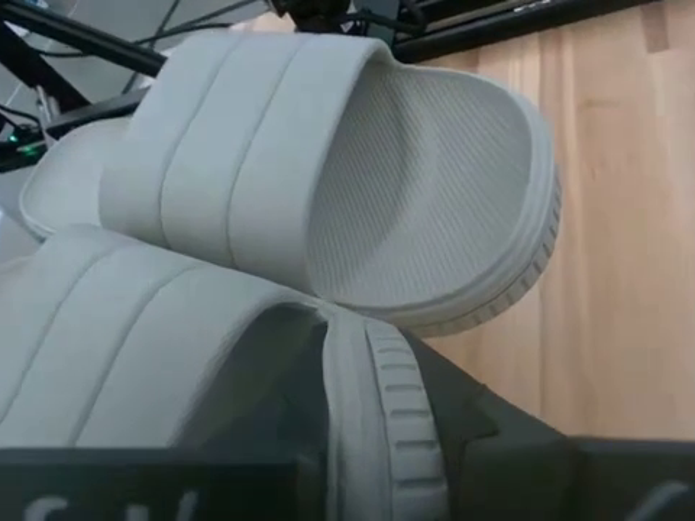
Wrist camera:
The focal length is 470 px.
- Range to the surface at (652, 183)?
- Relative to the camera, the surface at (652, 183) sits at a depth of 29.0 cm.
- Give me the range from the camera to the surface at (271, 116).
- Relative to the camera, the surface at (271, 116) sits at a depth of 13.3 cm.
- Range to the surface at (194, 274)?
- Along the camera's viewing axis, the surface at (194, 274) is 10.8 cm out.
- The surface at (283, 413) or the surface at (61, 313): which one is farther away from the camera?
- Given the surface at (283, 413) and the surface at (61, 313), the farther one from the lens is the surface at (61, 313).
